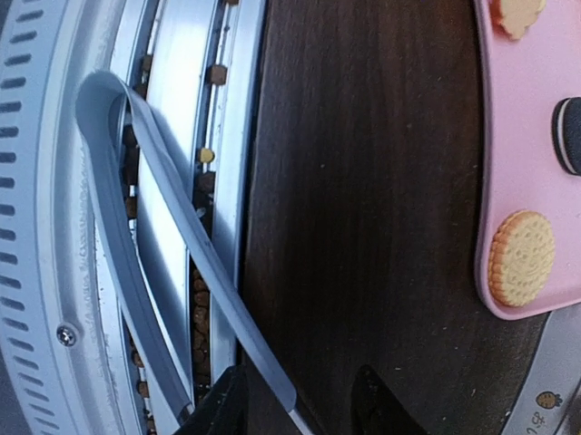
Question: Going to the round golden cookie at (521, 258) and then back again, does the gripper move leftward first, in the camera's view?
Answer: No.

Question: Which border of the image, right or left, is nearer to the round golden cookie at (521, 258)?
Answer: Right.

